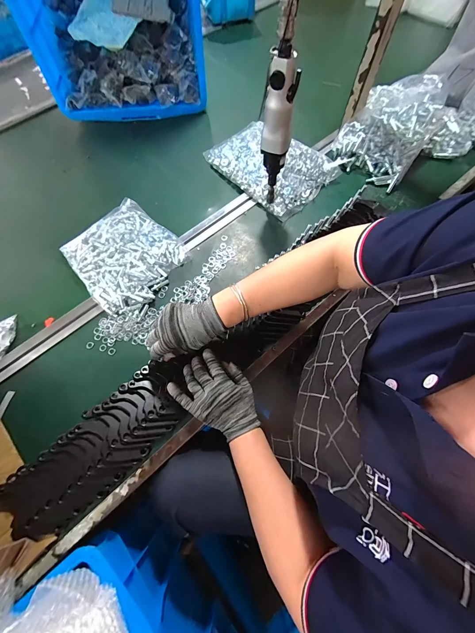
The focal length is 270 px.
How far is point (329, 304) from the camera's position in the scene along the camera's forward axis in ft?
1.718

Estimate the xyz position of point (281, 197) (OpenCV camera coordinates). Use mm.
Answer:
(97, -263, 598)

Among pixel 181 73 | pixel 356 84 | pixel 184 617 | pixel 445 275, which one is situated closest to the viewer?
pixel 445 275

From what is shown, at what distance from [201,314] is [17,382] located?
36.0 centimetres

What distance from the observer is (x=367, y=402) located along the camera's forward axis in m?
0.236

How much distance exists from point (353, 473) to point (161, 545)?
1.759ft

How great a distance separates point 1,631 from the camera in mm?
309

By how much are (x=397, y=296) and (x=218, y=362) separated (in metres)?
0.275

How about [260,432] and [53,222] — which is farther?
[53,222]

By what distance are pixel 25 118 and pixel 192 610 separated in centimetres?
121.5

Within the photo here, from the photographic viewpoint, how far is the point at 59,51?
0.661 meters

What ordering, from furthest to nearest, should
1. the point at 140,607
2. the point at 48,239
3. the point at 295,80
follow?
the point at 48,239, the point at 295,80, the point at 140,607

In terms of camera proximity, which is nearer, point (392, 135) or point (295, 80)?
point (295, 80)

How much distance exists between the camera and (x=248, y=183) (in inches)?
24.04

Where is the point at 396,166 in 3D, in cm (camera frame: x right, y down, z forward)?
(36.9, -34.9, 62.9)

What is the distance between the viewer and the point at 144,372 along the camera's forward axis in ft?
1.496

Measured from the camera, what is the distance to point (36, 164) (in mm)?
678

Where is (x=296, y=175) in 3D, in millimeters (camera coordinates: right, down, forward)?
(134, -319, 613)

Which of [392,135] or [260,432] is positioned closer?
[260,432]

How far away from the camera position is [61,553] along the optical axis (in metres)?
0.385

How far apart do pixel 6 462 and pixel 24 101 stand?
1058mm

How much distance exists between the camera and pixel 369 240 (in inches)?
12.82

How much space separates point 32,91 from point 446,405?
1304 mm
